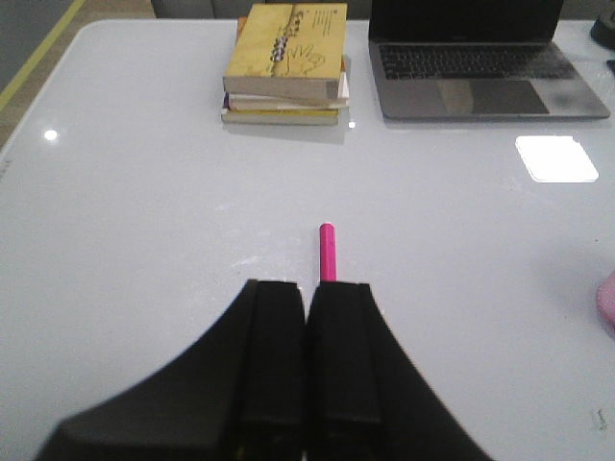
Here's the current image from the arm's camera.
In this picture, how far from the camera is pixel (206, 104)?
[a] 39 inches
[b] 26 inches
b
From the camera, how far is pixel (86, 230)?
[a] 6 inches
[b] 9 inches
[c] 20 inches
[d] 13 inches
c
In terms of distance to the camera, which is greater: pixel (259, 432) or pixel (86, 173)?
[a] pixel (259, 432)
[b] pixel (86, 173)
b
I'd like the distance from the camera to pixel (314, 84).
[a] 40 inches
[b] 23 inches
b
